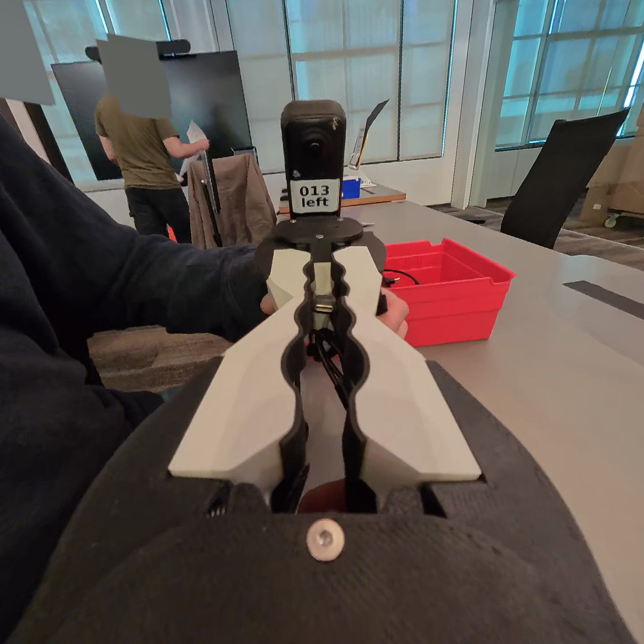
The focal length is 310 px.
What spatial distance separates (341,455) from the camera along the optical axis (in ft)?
0.97

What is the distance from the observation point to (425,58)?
14.352 ft

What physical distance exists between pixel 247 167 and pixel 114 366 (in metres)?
1.44

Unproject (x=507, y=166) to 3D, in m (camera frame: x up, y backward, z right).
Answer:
(2.400, -4.809, 2.879)

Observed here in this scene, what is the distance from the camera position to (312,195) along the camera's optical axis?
253 millimetres

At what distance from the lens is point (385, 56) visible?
4.32 meters

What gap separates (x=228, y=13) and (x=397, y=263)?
16.593 ft

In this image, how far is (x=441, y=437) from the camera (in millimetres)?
70

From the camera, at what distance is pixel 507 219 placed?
137.0 centimetres

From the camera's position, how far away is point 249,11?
388.4 cm

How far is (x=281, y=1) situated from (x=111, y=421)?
5.42m

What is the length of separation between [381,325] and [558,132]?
5.250 ft

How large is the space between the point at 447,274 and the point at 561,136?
1.09 m

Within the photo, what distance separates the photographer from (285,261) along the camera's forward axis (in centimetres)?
20.9

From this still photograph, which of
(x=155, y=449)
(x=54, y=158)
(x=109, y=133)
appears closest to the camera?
(x=155, y=449)

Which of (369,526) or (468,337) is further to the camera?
(468,337)

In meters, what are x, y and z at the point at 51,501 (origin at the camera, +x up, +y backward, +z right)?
(-0.120, -0.204, -0.180)

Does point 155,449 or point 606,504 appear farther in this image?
point 606,504

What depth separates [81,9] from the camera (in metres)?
3.58

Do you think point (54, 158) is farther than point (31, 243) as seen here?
Yes

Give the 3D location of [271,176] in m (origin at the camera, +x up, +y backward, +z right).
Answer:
(2.120, -4.564, -0.733)

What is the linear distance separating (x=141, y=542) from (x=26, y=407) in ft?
0.79

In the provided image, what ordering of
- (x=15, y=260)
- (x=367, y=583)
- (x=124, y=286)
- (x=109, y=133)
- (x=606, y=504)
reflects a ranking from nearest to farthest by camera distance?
1. (x=367, y=583)
2. (x=606, y=504)
3. (x=15, y=260)
4. (x=124, y=286)
5. (x=109, y=133)
